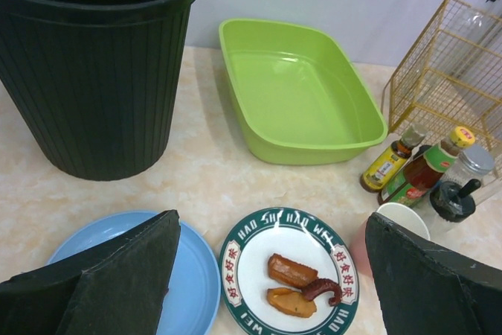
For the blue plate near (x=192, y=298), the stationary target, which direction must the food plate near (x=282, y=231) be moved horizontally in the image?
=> left
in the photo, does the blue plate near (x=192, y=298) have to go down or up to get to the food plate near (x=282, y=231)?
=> up
